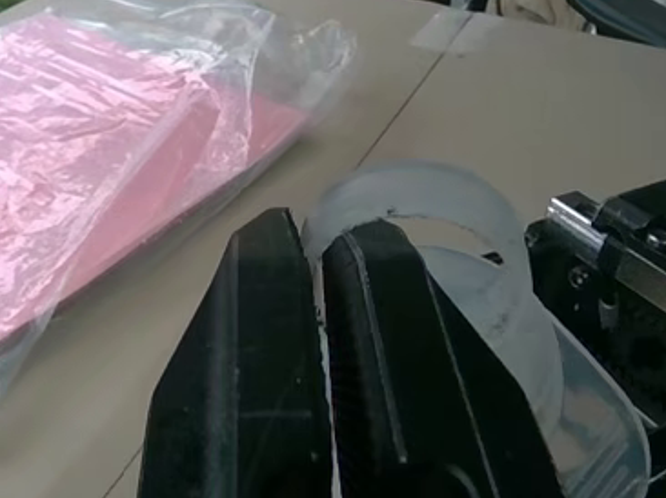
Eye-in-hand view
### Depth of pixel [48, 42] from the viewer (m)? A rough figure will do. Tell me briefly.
From where the picture was taken, pixel [48, 42] is about 0.51 meters away.

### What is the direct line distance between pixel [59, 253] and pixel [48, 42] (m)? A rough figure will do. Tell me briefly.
Straight-line distance, pixel [59, 253] to pixel [48, 42]: 0.24 meters.

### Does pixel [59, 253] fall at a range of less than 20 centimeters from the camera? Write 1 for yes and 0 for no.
0

